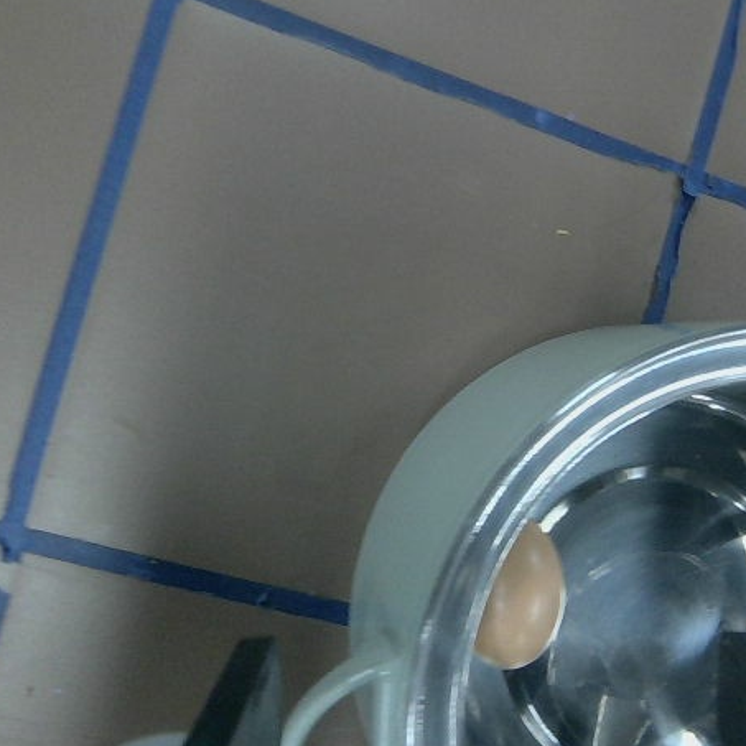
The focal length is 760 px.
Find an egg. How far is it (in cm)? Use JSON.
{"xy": [526, 596], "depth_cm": 26.6}
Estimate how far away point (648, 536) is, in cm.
32.3
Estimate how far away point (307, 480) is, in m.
0.329
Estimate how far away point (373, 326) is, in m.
0.333
